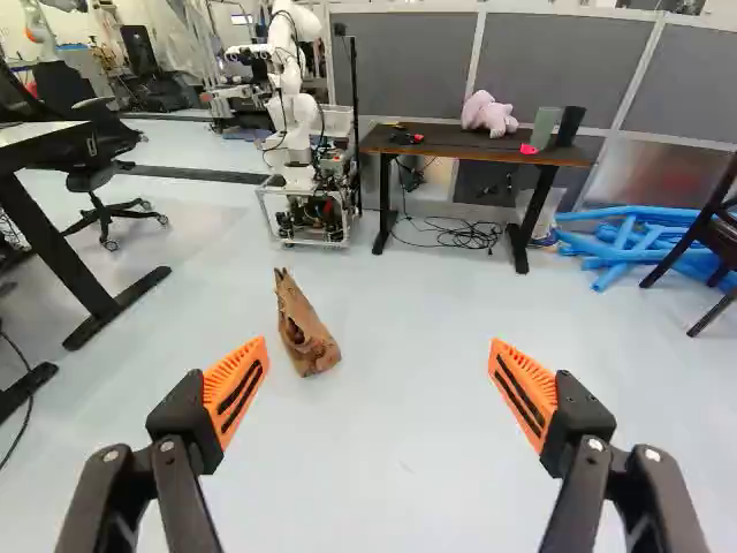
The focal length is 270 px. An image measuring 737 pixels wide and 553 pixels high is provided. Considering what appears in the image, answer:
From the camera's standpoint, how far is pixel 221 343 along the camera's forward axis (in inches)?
47.85

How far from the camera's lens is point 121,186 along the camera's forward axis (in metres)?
2.582

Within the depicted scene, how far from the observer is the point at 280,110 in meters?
1.244

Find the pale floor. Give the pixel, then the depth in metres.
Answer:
[392,461], 0.877 metres

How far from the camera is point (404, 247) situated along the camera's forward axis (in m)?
1.815

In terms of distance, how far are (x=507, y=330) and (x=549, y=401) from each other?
128.3 centimetres

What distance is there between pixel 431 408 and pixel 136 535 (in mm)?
1021

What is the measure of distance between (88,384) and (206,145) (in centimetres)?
352.6

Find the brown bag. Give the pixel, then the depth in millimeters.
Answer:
(308,346), 925 millimeters

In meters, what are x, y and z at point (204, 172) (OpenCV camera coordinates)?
(-1.802, -1.188, 2.831)

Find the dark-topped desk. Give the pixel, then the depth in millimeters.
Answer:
(449, 146), 1347 millimeters

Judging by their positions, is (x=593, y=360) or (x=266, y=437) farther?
(x=593, y=360)

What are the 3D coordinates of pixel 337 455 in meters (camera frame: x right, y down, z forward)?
(-0.132, 0.547, 0.888)

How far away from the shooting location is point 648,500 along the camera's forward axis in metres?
0.086

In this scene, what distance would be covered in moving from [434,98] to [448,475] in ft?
6.476

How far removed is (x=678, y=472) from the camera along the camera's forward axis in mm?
92

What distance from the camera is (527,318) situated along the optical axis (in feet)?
4.384

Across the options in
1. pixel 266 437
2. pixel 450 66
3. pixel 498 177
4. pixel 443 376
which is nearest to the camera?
pixel 266 437

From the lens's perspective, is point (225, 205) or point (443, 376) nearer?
point (443, 376)

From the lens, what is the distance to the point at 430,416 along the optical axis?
38.89 inches

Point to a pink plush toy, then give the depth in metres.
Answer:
(491,114), 1.409 metres
